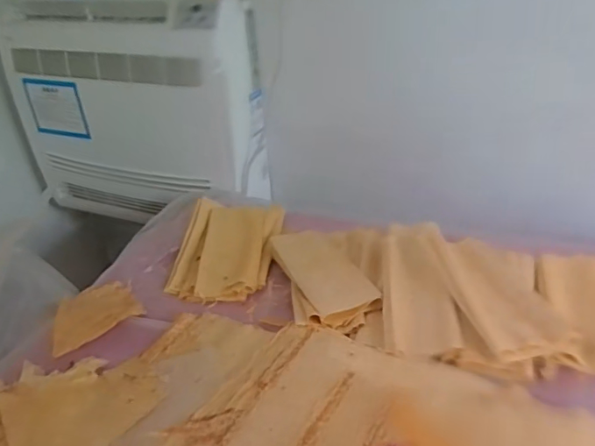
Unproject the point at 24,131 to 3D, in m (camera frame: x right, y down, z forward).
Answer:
(-0.764, -0.253, 1.384)

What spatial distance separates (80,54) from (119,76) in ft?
0.346

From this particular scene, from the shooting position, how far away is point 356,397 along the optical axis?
0.603 m

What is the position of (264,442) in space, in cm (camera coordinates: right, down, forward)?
(-3.9, 25.3, 55.3)

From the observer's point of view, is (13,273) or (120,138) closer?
(13,273)

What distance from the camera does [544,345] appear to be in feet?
2.141

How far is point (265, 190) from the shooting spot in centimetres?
133.7

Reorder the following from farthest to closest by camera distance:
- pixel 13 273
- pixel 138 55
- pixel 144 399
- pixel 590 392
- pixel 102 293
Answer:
1. pixel 138 55
2. pixel 102 293
3. pixel 13 273
4. pixel 144 399
5. pixel 590 392

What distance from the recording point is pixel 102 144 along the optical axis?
1.309 metres

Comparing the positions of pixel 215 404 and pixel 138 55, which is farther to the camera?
pixel 138 55

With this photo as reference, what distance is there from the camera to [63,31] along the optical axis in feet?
3.909

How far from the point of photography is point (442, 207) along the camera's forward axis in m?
1.218

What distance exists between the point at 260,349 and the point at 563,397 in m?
0.387

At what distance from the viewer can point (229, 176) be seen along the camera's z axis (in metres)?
1.204

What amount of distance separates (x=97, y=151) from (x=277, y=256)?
2.321ft

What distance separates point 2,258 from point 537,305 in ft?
2.636

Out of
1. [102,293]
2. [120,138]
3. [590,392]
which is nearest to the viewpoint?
[590,392]

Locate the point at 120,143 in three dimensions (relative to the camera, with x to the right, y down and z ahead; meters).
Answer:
(-0.464, -0.207, 1.293)

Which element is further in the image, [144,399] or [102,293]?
[102,293]

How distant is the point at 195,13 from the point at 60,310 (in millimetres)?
639

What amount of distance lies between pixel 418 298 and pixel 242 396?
12.64 inches

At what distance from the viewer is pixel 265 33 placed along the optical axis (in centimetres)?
112.5

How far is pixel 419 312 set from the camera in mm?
751
